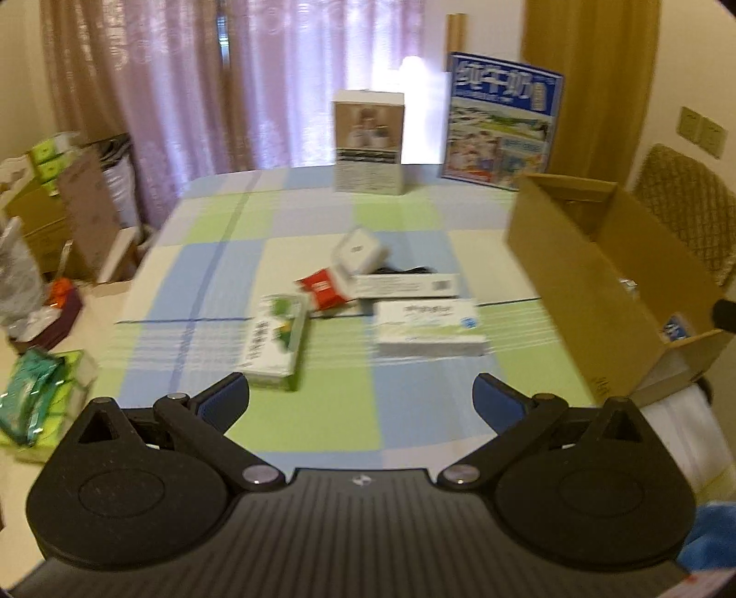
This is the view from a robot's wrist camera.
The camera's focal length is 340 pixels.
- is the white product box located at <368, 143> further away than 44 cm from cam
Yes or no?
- yes
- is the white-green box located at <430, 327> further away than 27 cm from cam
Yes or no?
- yes
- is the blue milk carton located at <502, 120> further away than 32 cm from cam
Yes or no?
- yes
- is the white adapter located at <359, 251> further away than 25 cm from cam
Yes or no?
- yes
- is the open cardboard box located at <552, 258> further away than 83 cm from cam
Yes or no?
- no
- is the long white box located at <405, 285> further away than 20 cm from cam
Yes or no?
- yes
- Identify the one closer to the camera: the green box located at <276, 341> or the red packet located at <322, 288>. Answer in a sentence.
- The green box located at <276, 341> and the red packet located at <322, 288> differ in depth, and the closer of them is the green box.
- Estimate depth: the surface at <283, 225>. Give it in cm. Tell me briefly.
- The surface at <283, 225> is at a depth of 54.5 cm.
